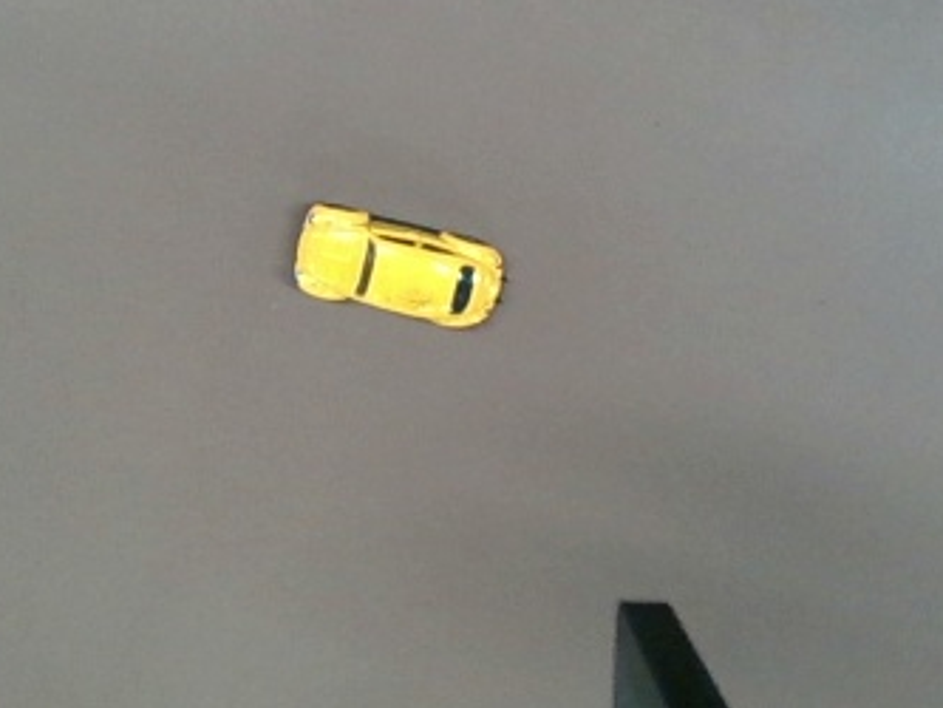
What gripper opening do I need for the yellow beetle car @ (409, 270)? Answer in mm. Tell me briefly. 45 millimeters or so.
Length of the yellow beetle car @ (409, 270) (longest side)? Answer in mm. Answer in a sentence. I'd guess 106 millimeters.
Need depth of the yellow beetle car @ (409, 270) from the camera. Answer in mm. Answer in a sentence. It's 550 millimeters away.
